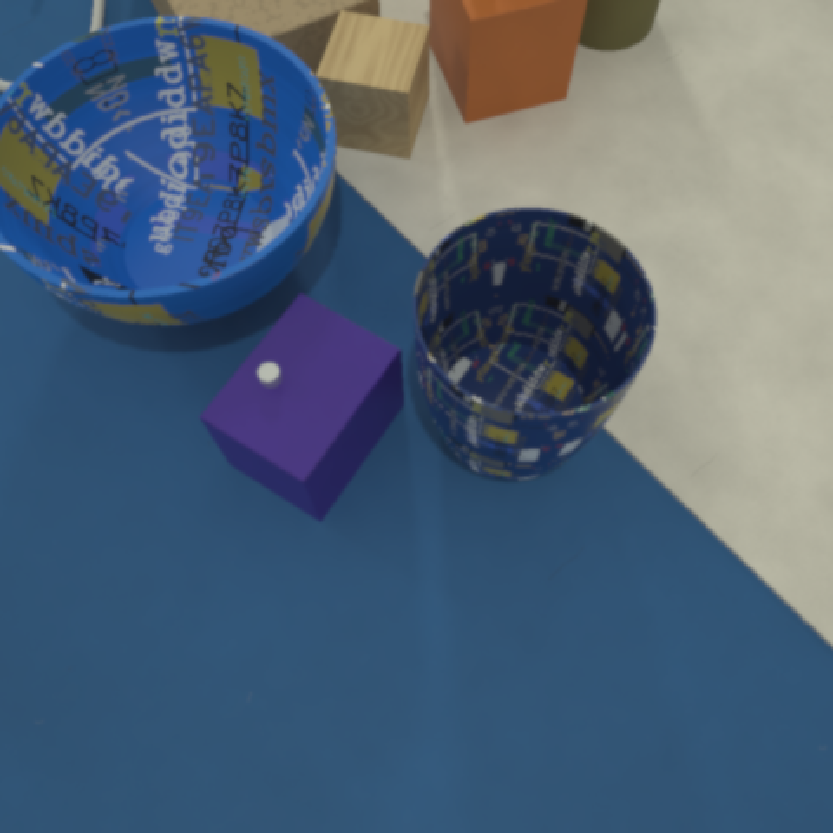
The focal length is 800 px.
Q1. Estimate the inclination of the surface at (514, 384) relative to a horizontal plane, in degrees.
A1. 0

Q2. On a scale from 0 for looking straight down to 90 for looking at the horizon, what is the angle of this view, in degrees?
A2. 24

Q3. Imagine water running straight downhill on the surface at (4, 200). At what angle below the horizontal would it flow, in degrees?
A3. 78

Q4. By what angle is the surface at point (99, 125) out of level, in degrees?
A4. 64

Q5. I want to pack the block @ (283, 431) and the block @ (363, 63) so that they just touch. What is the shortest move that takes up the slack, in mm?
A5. 122

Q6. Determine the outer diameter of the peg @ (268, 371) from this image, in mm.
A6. 8

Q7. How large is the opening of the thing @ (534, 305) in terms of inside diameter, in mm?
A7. 83

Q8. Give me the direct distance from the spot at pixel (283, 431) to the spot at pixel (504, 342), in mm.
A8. 118

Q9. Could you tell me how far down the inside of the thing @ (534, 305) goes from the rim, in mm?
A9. 86

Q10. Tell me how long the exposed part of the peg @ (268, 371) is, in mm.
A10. 6

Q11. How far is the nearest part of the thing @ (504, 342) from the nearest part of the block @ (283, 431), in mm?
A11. 7

